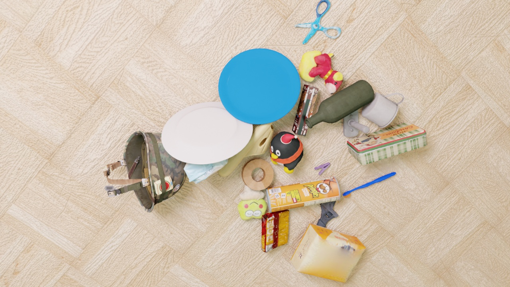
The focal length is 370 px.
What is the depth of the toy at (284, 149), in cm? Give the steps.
Endpoints: (286, 131), (286, 172)
True span ≈ 11.9 cm
Span in the image = 172 - 131 = 41 px
Depth = focal length · true span / span in the image = 370 · 11.9 / 41 = 107.4 cm
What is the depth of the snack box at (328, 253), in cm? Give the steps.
Endpoints: (297, 245), (357, 262)
True span ≈ 19.9 cm
Span in the image = √((357 - 297)² + (262 - 245)²) = 62 px
Depth = focal length · true span / span in the image = 370 · 19.9 / 62 = 118.8 cm
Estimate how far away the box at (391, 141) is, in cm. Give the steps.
Endpoints: (351, 153), (425, 131)
True span ≈ 23.0 cm
Span in the image = √((425 - 351)² + (153 - 131)²) = 77 px
Depth = focal length · true span / span in the image = 370 · 23.0 / 77 = 110.5 cm
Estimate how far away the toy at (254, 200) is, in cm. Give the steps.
Endpoints: (245, 185), (245, 220)
True span ≈ 10.8 cm
Span in the image = 220 - 185 = 35 px
Depth = focal length · true span / span in the image = 370 · 10.8 / 35 = 114.2 cm
